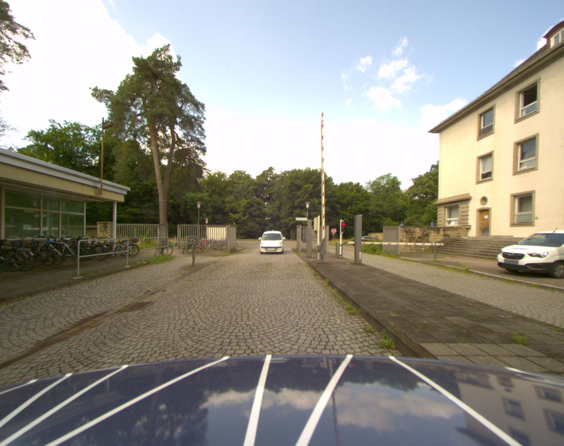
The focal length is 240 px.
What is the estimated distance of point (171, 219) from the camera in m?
59.6

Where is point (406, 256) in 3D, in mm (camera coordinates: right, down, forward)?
(8997, 2517, 17885)

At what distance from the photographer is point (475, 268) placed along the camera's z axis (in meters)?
12.5

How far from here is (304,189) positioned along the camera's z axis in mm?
58028

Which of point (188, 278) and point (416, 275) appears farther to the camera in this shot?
point (416, 275)

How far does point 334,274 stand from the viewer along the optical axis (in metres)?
8.59

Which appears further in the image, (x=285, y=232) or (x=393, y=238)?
(x=285, y=232)

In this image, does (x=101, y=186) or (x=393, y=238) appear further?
(x=393, y=238)

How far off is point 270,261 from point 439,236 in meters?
15.6

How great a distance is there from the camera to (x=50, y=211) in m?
10.4

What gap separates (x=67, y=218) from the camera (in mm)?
11369

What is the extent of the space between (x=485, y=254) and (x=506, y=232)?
4011 millimetres

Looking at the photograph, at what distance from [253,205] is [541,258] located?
2237 inches

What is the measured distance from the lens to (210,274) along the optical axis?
949 centimetres

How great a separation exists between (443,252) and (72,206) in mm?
23954

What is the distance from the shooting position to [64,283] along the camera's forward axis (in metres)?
6.66

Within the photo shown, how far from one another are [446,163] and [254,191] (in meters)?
59.7

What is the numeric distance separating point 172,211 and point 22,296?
172 ft

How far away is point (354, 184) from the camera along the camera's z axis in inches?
2689

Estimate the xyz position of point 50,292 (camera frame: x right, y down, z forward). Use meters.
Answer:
(-6.09, 1.83, 5.85)

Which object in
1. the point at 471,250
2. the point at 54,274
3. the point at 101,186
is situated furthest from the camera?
the point at 471,250

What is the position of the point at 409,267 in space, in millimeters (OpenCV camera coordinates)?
(6634, 2340, 12808)

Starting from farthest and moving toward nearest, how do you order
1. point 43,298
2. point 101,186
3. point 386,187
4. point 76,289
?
point 386,187 → point 101,186 → point 76,289 → point 43,298
